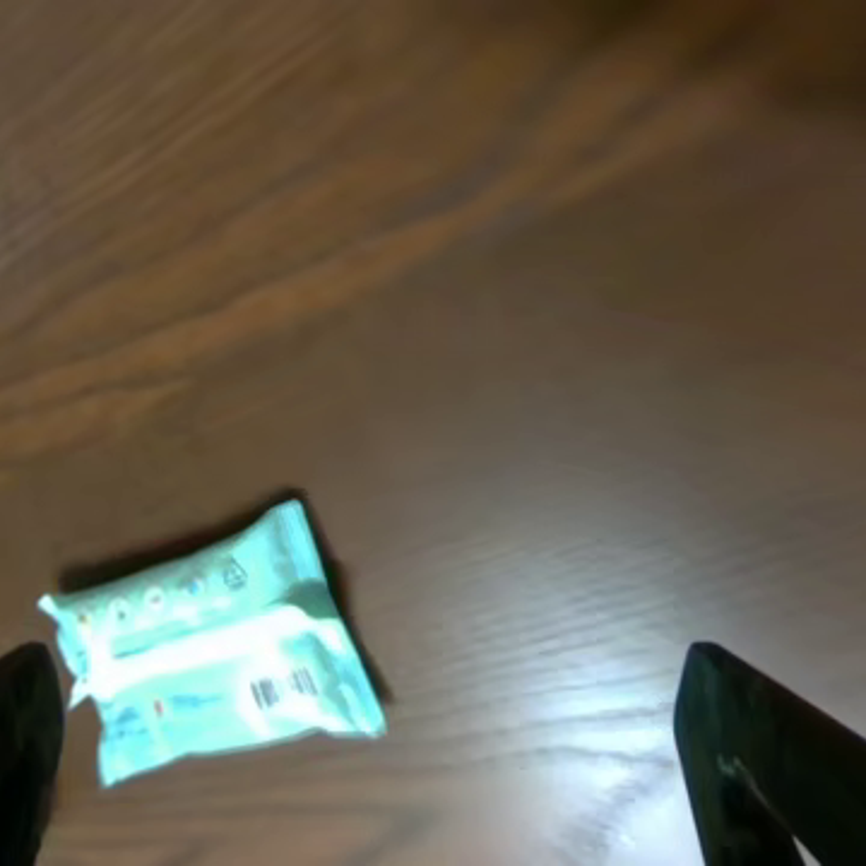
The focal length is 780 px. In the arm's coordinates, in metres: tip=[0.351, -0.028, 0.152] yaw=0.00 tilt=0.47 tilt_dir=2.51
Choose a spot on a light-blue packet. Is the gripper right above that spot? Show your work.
Light-blue packet: at (208, 650)
Where the gripper would land: (562, 466)
Offset right in the picture ≈ -0.122 m
Offset up in the picture ≈ -0.076 m
Picture right, in the arm's axes = (cos(yaw), sin(yaw)) = (cos(0.00), sin(0.00)) = (1.000, 0.000)
Picture up, in the arm's axes = (-sin(yaw), cos(yaw)) = (0.000, 1.000)
Move = offset right * picture right + offset up * picture up = -0.122 * (1.000, 0.000) + (-0.076) * (0.000, 1.000) = (-0.122, -0.076) m
New position = tip + move = (0.351, -0.028) + (-0.122, -0.076) = (0.229, -0.104) m
Length of the move = sqrt((-0.122)^2 + (-0.076)^2) = 0.144 m
Lined up (within 0.02 m)? 0.144 >= 0.02, so no
